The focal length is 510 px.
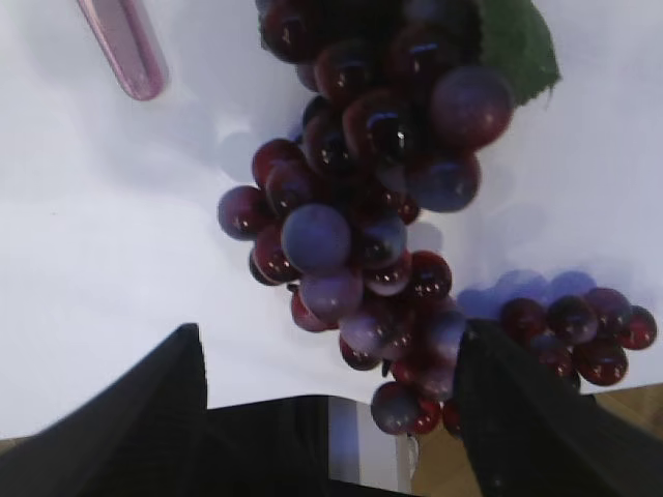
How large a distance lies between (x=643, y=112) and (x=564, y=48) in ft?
0.135

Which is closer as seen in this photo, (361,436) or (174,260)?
(174,260)

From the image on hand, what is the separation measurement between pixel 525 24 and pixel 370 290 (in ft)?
0.279

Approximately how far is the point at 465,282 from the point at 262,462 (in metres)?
0.252

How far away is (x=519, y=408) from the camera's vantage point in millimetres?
86

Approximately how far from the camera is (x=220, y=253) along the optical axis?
0.682 ft

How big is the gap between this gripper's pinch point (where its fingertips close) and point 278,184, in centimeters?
4.7

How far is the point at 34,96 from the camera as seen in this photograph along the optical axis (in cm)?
18.0

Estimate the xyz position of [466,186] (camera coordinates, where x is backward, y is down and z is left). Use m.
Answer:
(-0.123, -0.010, -0.032)

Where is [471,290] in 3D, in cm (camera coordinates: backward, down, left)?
(-22.1, 2.7, -6.0)

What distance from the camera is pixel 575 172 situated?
0.199m

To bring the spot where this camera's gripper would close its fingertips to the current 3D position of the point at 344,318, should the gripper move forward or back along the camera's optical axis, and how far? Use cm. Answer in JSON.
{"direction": "forward", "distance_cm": 2.8}

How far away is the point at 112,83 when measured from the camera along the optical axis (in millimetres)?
179

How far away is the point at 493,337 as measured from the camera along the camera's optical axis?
0.106 meters

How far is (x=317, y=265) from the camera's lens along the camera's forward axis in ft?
0.436

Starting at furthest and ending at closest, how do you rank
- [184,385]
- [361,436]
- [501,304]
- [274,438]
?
[361,436], [274,438], [501,304], [184,385]

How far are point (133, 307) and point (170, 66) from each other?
0.102 metres

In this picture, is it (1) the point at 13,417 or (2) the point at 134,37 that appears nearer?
(2) the point at 134,37

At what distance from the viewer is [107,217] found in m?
0.200

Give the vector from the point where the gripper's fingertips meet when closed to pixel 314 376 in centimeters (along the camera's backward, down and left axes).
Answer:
(-11.5, 4.3, 0.8)

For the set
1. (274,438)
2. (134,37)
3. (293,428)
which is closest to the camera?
(134,37)

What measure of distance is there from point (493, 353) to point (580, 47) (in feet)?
0.431

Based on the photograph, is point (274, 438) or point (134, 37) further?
point (274, 438)

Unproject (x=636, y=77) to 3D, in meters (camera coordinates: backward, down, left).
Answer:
(-0.184, -0.055, -0.109)

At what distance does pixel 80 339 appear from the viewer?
0.732ft

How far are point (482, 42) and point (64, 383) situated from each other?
0.737ft

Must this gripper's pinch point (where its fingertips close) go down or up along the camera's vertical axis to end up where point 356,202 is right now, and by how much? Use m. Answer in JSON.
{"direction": "up", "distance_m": 0.033}
